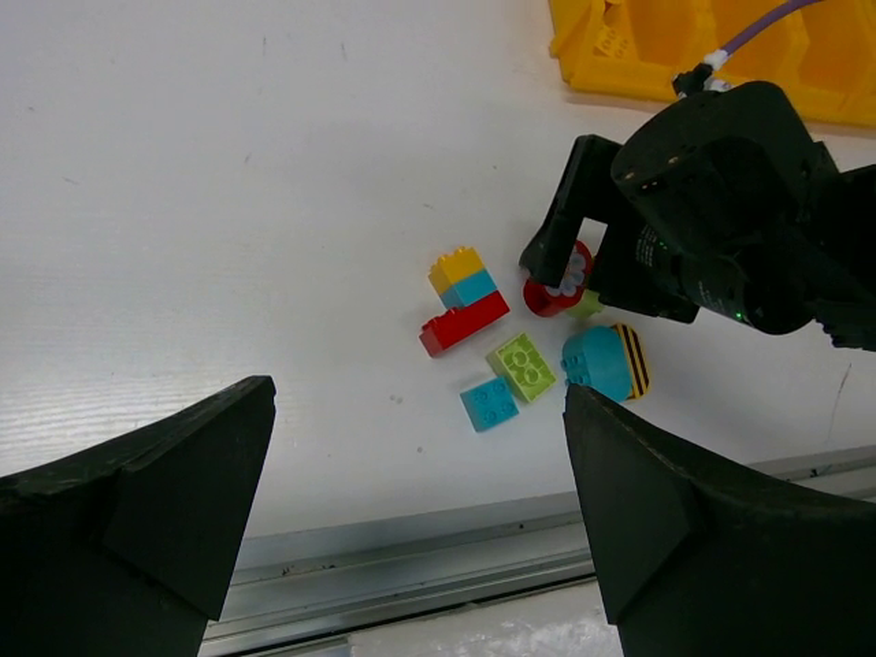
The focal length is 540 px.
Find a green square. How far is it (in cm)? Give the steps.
Location: (518, 362)
Endpoints: (505, 345), (539, 395)
Size in pixels = sqrt((539 - 505)^2 + (395 - 345)^2) = 60 px
Actual size ≈ 4.6 cm
Depth = focal length * actual size / size in pixels = 540 * 4.6 / 60 = 41.4 cm
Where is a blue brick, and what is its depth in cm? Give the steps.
Location: (487, 403)
Endpoints: (469, 413), (510, 395)
Size in pixels = sqrt((510 - 469)^2 + (413 - 395)^2) = 45 px
Actual size ≈ 3.4 cm
Depth = focal length * actual size / size in pixels = 540 * 3.4 / 45 = 40.8 cm
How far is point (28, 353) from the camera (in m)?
0.328
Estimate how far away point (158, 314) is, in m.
0.356
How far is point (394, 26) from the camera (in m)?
0.470
